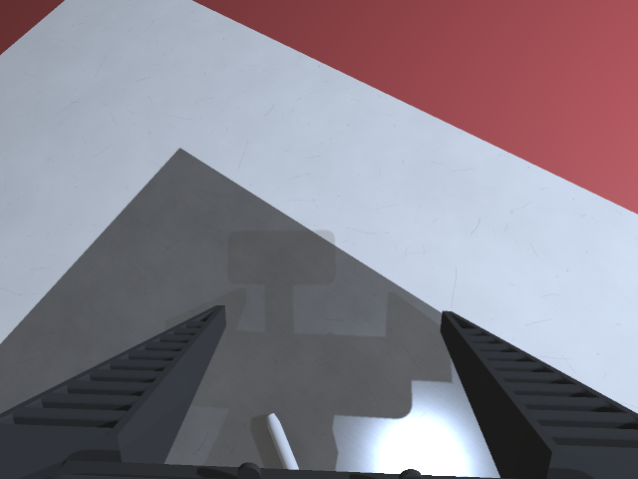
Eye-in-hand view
Give me the range from the camera to the plug near (281, 442).
a: 0.267 m b: 0.553 m
a
Calculate the distance from the spot at (34, 257) to the plug near (281, 442).
a: 0.130 m b: 0.288 m c: 0.193 m
b
Please report the distance between the lens and the spot at (380, 330).
a: 0.152 m b: 0.294 m
b
